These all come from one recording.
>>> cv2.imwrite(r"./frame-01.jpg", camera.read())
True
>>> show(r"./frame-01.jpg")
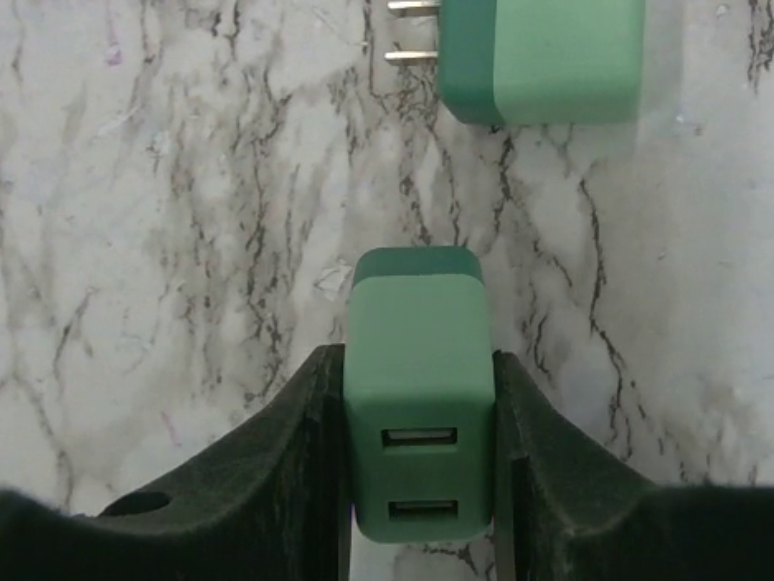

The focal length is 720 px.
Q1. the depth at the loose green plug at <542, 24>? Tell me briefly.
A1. Along the camera's viewing axis, the loose green plug at <542, 24> is 156 mm out.

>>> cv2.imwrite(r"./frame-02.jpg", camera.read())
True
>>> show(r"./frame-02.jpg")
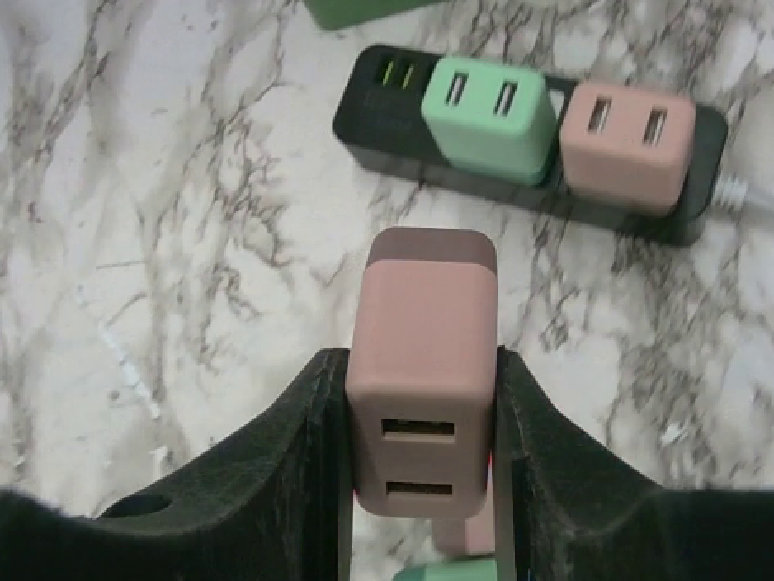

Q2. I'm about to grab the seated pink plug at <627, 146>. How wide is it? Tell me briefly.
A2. Edge to edge, the seated pink plug at <627, 146> spans 41 mm.

